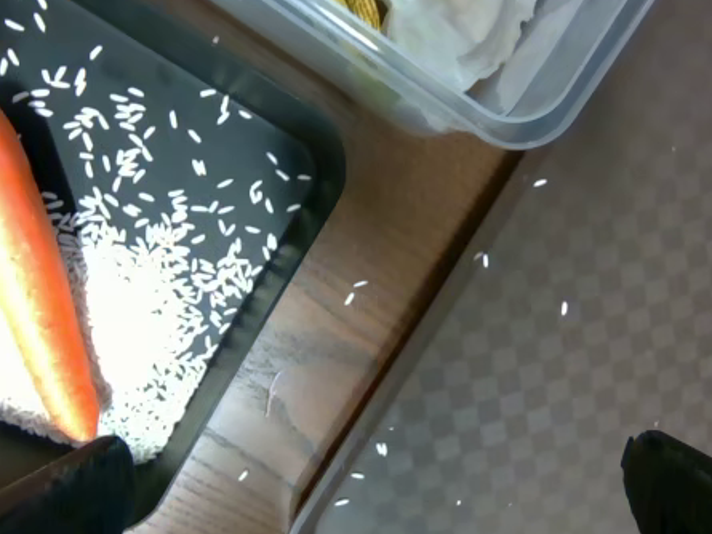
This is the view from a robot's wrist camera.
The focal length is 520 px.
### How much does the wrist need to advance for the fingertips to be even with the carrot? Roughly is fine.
approx. 0.11 meters

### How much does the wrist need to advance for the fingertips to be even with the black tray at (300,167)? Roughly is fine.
approx. 0.16 meters

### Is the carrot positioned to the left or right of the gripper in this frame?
left

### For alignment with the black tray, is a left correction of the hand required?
yes

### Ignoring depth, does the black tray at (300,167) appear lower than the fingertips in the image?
no

